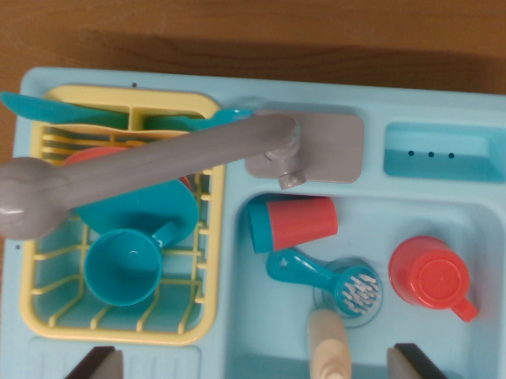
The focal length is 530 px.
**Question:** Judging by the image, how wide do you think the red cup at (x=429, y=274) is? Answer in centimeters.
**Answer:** 6.3 cm

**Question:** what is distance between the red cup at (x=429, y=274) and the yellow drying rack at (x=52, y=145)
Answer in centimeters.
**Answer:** 30.2 cm

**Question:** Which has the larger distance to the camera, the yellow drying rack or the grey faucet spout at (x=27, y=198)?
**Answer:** the yellow drying rack

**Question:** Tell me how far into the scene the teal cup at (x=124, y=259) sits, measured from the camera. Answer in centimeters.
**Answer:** 44.0 cm

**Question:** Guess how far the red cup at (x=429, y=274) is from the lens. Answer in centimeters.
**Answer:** 40.8 cm

